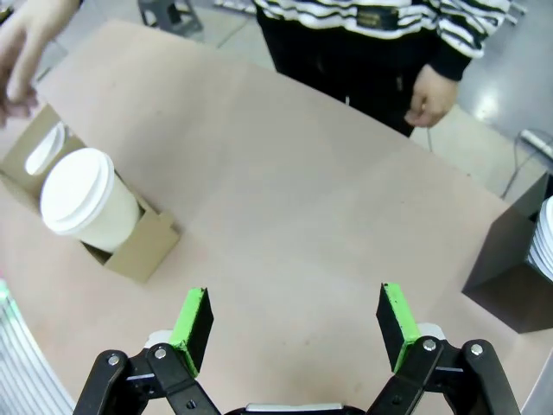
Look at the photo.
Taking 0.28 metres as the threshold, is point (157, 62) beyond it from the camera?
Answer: yes
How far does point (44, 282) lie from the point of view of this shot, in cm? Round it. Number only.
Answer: 40
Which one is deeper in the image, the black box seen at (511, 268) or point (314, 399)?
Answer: point (314, 399)
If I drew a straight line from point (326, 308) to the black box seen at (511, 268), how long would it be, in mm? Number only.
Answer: 205
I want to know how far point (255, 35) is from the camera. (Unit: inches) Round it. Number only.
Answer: 79
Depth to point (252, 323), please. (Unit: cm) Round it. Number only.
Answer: 35
